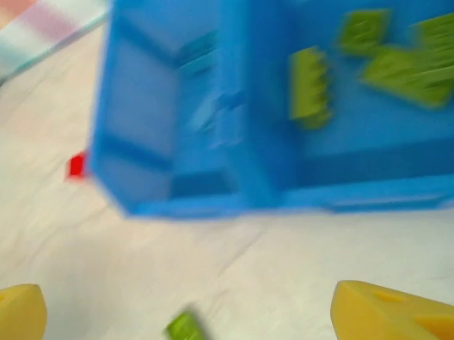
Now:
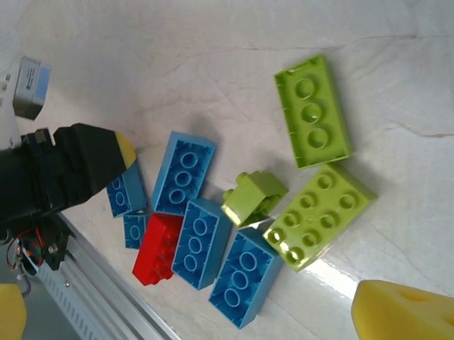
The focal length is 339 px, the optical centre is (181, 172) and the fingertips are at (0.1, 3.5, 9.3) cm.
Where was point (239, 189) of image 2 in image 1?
out of view
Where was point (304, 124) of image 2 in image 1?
out of view
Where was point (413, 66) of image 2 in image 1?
[231, 309]
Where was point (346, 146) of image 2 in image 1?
out of view
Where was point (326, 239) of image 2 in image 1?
out of view
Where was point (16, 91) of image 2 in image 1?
out of view
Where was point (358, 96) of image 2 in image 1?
[214, 331]
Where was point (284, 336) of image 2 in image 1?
out of view
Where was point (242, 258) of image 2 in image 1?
out of view
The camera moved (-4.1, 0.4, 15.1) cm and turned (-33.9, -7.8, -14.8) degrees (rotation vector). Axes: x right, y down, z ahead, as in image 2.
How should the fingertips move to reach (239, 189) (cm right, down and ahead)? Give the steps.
Match in image 1: out of view, so can't triangulate
Estimated depth ~ 21.9 cm
Right of the camera = (x - centre x) * depth / focal length = (239 - 181) * 21.9 / 339 = 3.7 cm
Down from the camera = (y - centre y) * depth / focal length = (189 - 172) * 21.9 / 339 = 1.1 cm
Offset = (right, down, depth) - fingertips = (3.7, 1.1, 21.9) - (0.1, 3.5, 9.3) = (3.6, -2.4, 12.6) cm
Between the fingers? no
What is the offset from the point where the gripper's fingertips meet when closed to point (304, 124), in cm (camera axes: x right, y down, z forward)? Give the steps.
Match in image 1: out of view, so can't triangulate
Estimated depth ~ 21.0 cm
Right of the camera = (x - centre x) * depth / focal length = (304 - 181) * 21.0 / 339 = 7.6 cm
Down from the camera = (y - centre y) * depth / focal length = (124 - 172) * 21.0 / 339 = -3.0 cm
Offset = (right, down, depth) - fingertips = (7.6, -3.0, 21.0) - (0.1, 3.5, 9.3) = (7.5, -6.5, 11.7) cm
Between the fingers? no
